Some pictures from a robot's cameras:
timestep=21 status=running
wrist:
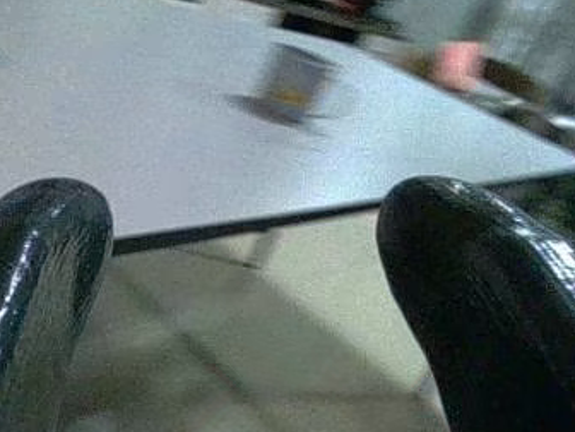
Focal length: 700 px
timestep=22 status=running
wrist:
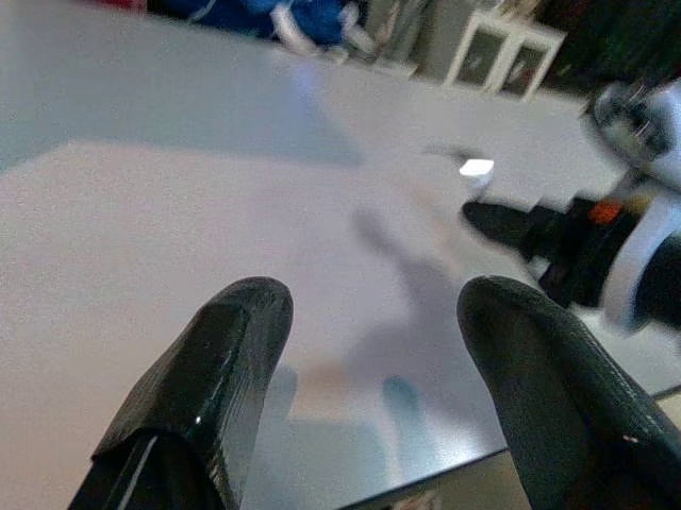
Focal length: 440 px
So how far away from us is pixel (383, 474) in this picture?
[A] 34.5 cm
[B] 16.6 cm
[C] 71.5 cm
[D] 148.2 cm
[B] 16.6 cm
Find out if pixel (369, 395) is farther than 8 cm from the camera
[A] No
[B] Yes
[B] Yes
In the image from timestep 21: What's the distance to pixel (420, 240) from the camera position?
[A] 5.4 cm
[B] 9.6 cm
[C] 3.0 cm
[B] 9.6 cm
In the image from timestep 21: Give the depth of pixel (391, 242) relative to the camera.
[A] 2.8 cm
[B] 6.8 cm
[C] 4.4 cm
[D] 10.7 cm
[D] 10.7 cm
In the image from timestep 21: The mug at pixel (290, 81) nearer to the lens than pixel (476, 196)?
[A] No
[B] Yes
[A] No
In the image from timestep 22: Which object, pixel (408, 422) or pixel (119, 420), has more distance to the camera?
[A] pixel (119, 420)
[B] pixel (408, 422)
[B] pixel (408, 422)
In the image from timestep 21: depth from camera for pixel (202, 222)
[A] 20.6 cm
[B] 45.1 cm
[B] 45.1 cm
